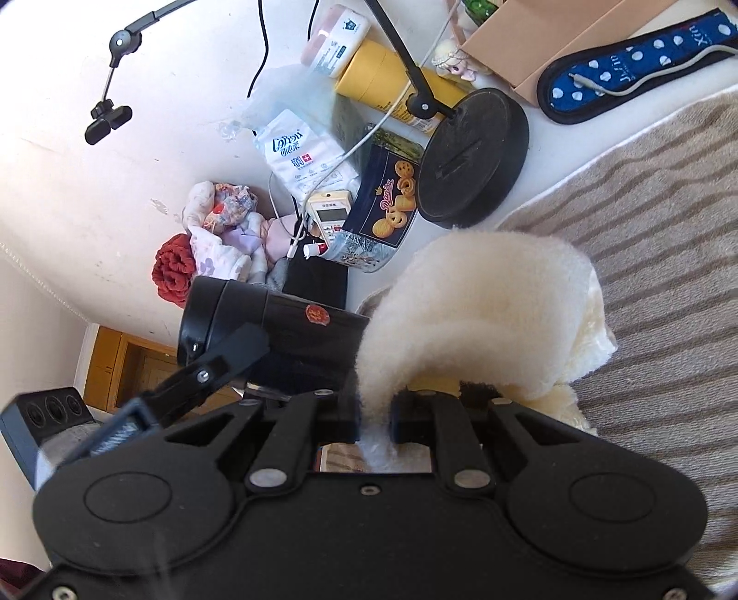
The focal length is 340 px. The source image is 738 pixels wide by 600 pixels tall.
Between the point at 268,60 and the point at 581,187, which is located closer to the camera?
the point at 581,187

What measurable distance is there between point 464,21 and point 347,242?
299 mm

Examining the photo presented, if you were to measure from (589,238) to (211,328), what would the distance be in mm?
226

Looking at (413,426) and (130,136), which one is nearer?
(413,426)

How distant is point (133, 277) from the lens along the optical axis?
4.428 feet

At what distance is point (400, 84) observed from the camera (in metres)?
0.338

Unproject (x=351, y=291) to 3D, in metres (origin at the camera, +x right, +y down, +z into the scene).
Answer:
(-0.033, -0.013, 0.572)

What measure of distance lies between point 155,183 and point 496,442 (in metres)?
0.898

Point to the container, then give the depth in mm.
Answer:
[277,333], 166 mm

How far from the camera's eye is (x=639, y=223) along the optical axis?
0.496 feet

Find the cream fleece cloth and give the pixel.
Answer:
[480,319]

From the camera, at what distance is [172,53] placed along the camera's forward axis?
0.369 m

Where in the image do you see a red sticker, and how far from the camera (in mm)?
[316, 315], 180 mm

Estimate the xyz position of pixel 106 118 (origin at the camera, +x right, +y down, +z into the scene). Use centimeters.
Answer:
(-27.0, -18.4, 23.4)

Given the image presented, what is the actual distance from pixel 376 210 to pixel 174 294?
0.464 m

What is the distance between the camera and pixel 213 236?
1.843 feet

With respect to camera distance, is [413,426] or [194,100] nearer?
[413,426]

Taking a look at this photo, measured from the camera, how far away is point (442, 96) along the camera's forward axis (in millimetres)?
344

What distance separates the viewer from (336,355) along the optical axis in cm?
17.4

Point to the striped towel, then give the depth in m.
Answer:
[655,231], 0.140 m

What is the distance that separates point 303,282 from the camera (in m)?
0.561
